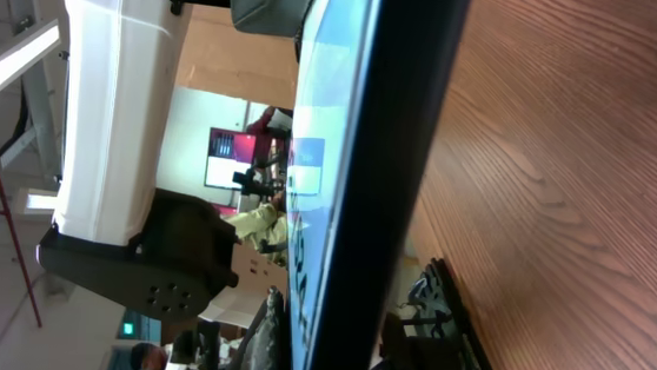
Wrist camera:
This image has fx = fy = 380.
Q: Is pixel column 22, row 304 more distant from the camera than 230cm?
A: No
B: Yes
A: B
Q: Can you tell how far pixel column 650, row 332 is from the camera?
A: 97cm
B: 55cm
C: 172cm
D: 31cm
A: D
Q: Given 18cm, is pixel column 656, row 281 nearer the camera than that?
A: Yes
B: No
A: B
Q: What's the depth of pixel column 160, row 37 in this frame?
A: 20cm
B: 14cm
A: A
Q: If you stretched a string from pixel column 650, row 332 straight to pixel column 570, row 302, how long would it be?
A: 4cm
B: 7cm
C: 12cm
A: B
Q: Estimate the real-world distance between pixel column 160, row 37 and pixel column 621, row 262.
A: 13cm
B: 40cm
C: 23cm
A: B
Q: Pixel column 19, row 116 closer than pixel column 570, row 302?
A: Yes
B: No
A: B
